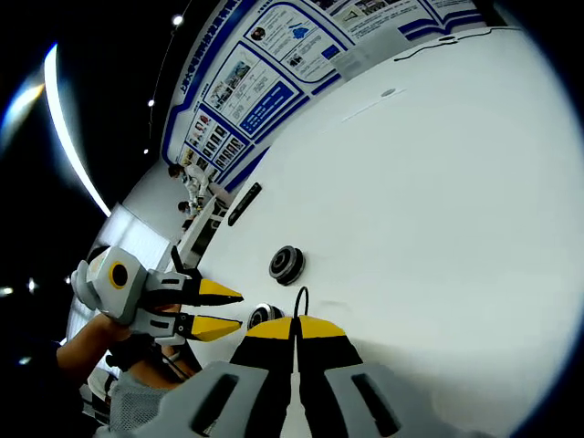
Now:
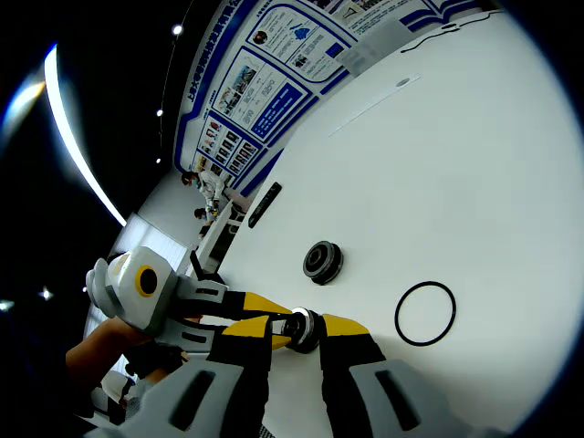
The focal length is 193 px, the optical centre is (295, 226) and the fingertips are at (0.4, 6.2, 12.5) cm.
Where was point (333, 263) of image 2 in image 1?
[295, 266]
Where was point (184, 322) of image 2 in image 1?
[152, 311]
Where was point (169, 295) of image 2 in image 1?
[140, 287]
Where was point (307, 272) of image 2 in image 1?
[272, 273]
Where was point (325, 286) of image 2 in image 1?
[287, 286]
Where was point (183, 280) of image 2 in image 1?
[151, 274]
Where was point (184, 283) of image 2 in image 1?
[152, 276]
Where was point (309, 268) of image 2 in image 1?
[274, 270]
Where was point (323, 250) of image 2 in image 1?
[287, 254]
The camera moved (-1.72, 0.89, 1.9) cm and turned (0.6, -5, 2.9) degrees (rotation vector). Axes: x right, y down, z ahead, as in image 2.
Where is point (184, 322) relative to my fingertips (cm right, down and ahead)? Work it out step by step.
Match in image 1: (152, 311)
Lens distortion: too large to triangulate
Estimated depth: about 13.8 cm
Right of the camera: about -10.0 cm
Down from the camera: about 8.7 cm
From the fingertips = (right, down, depth) - fingertips = (-10.0, 8.7, 13.8) - (0.4, 6.2, 12.5) = (-10.4, 2.5, 1.3) cm
Is that point where the fingertips would close? no
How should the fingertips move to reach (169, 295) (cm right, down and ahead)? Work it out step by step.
Match in image 1: (140, 287)
Lens distortion: too large to triangulate
Estimated depth: about 13.9 cm
Right of the camera: about -11.4 cm
Down from the camera: about 6.2 cm
From the fingertips = (right, down, depth) - fingertips = (-11.4, 6.2, 13.9) - (0.4, 6.2, 12.5) = (-11.8, 0.0, 1.4) cm
Is that point where the fingertips would close? no
